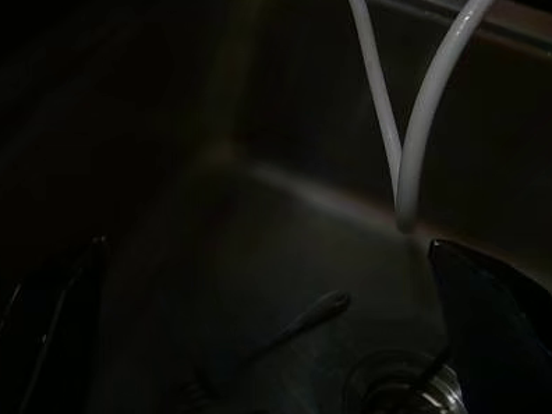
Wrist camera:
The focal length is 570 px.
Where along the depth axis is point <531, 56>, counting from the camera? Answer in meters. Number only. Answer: 0.381
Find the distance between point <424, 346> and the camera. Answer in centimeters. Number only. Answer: 44.2
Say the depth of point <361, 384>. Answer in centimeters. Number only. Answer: 41.6
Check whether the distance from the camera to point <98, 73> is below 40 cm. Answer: yes
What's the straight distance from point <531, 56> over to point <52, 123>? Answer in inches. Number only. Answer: 12.1
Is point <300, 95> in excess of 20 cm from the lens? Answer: yes
